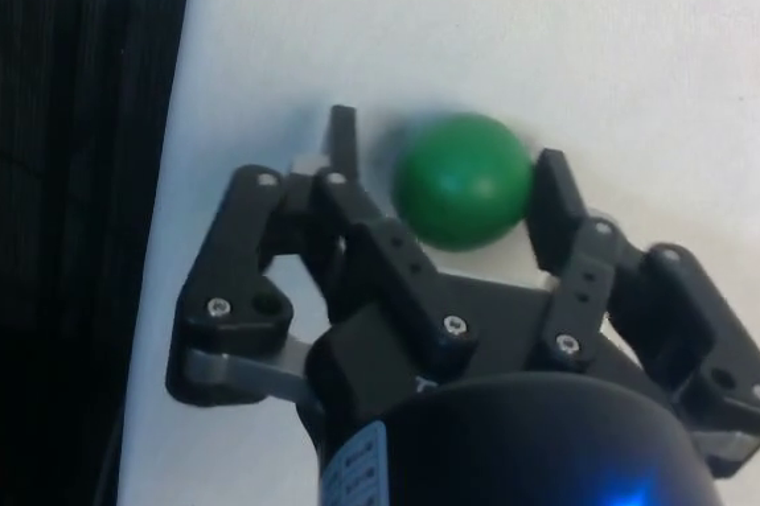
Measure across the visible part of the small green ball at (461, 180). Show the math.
True span ≈ 3.8 cm
Edge pixels: (421, 135), (506, 231)
Apparent span = √((506 − 421)² + (231 − 135)²) = 128 px
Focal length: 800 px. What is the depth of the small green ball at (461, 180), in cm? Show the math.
Depth = focal length × true span / apparent span = 800 × 3.8 / 128 = 23.8 cm
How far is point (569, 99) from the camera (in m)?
0.26
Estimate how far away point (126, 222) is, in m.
1.12
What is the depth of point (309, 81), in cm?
26.4
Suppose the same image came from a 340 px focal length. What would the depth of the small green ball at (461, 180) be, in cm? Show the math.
Depth = focal length × true span / apparent span = 340 × 3.8 / 128 = 10.1 cm
